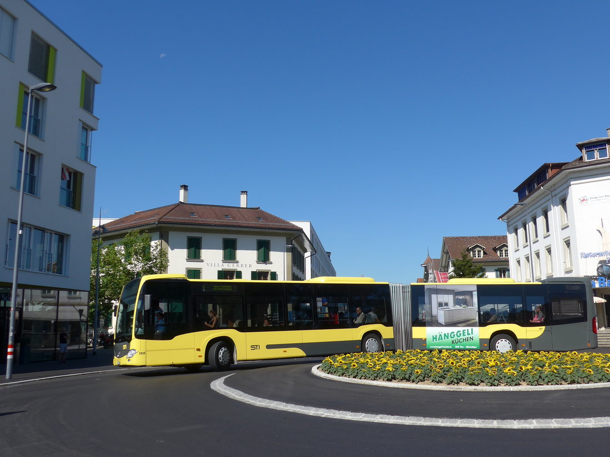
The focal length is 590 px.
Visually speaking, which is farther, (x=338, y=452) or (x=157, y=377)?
(x=157, y=377)

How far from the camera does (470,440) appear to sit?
23.3 ft

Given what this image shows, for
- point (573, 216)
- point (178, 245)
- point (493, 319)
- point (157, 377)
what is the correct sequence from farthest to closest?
point (178, 245) > point (573, 216) > point (493, 319) > point (157, 377)

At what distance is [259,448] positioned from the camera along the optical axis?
6.90 metres

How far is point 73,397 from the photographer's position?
12.5 m

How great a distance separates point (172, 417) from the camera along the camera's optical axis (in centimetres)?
928

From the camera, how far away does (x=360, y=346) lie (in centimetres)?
2122

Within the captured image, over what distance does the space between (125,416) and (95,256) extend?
4478 cm

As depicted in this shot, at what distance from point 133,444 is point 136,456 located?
737 mm

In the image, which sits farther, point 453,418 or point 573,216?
point 573,216

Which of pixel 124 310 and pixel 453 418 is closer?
pixel 453 418

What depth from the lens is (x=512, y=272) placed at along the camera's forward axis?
52667 mm

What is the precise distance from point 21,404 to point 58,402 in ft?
2.28

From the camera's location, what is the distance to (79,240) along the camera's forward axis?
98.0 ft

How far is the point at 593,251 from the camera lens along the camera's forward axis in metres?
37.2

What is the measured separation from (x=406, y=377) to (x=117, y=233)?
4940 centimetres

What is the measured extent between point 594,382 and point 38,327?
76.3 ft

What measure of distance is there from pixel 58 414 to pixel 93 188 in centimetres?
2299

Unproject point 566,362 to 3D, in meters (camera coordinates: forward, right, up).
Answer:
(13.14, 5.87, -3.01)

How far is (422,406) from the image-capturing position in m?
9.79

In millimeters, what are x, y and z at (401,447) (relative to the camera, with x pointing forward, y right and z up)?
(6864, 1124, -2557)

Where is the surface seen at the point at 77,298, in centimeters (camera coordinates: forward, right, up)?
(2953, -1134, -350)

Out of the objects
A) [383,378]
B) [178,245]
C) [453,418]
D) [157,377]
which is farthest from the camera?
[178,245]
